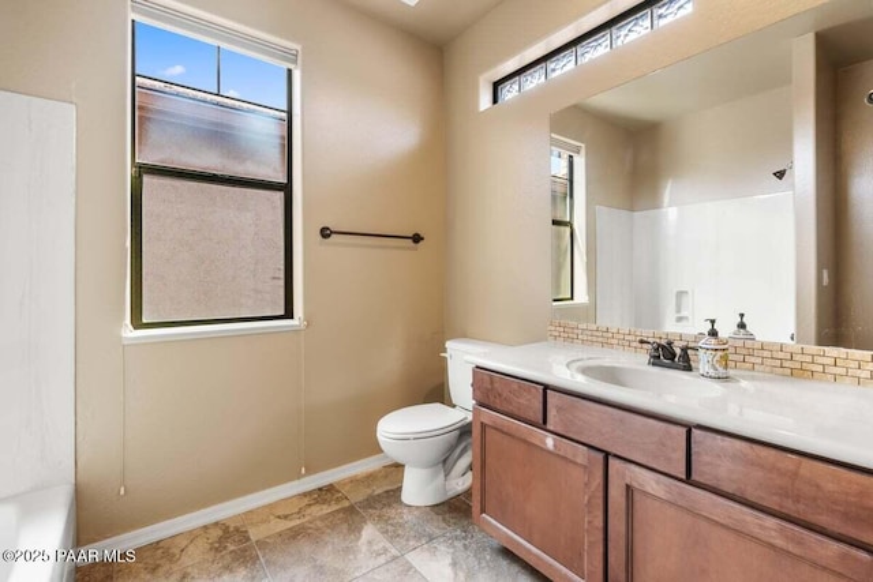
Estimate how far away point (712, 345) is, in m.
1.360
